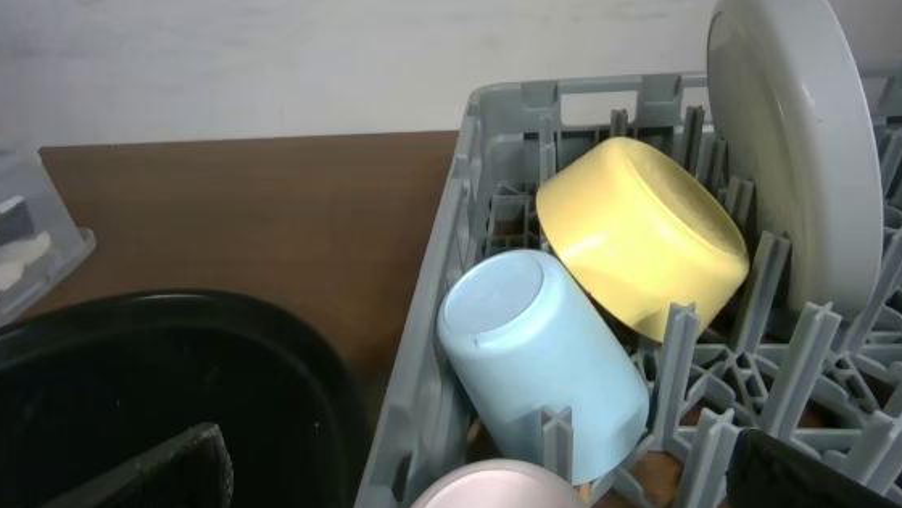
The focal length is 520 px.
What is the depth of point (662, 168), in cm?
27.6
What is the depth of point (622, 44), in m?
0.541
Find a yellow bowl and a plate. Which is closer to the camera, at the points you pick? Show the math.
Yellow bowl: pixel (643, 233), depth: about 23.7 cm
Plate: pixel (786, 86), depth: about 20.0 cm
Comparison: 20.0 < 23.7
Closer to the camera: plate
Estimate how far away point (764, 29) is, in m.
0.211
